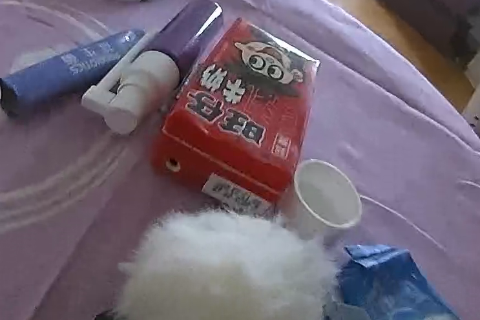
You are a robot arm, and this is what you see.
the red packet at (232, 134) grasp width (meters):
0.05
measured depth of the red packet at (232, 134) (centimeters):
14
